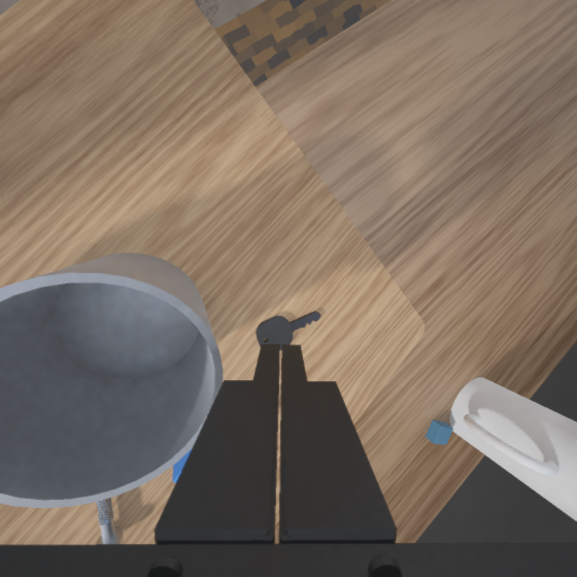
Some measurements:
[INFO] Wrist camera up/down from the tool axis toward the block seen at x=439, y=432: Down
[INFO] range to the mug seen at x=101, y=378 from gripper tips: 108 millimetres
[INFO] the mug seen at x=522, y=434 position wrt fingertips: 245 millimetres right, 122 millimetres down, 93 millimetres forward
[INFO] offset from gripper axis to the bolt: 114 millimetres left, 117 millimetres down
[INFO] hand-frame displacement to the spot at pixel x=185, y=127: 55 millimetres left, 133 millimetres up, 26 millimetres forward
